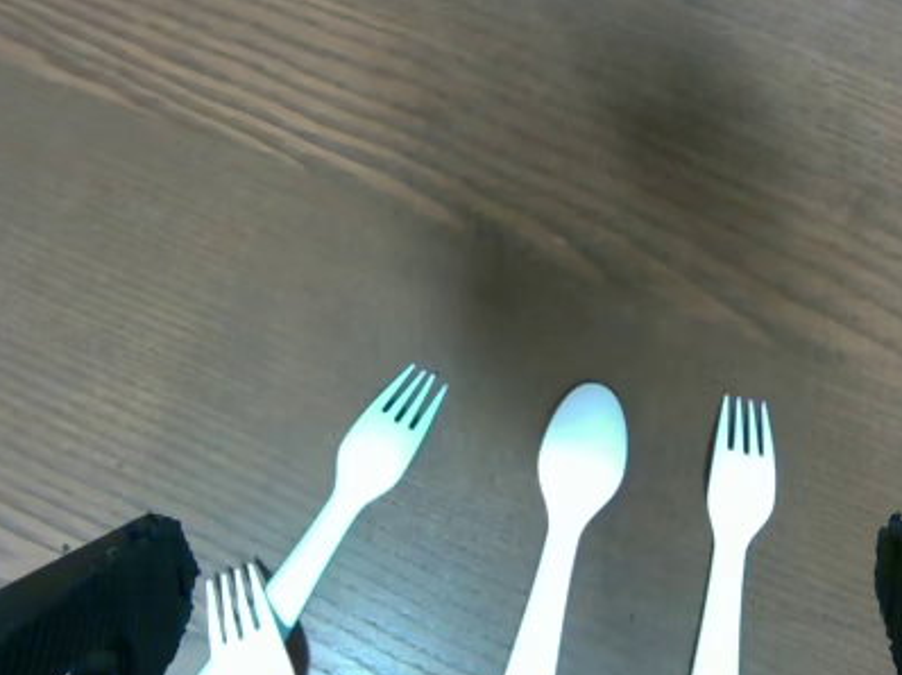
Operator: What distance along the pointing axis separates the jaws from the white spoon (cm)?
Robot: 16.0 cm
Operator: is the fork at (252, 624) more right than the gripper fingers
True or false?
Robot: False
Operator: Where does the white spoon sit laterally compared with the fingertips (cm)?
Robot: Right by 2.2 cm
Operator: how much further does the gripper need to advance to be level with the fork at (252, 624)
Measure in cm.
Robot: 11.5 cm
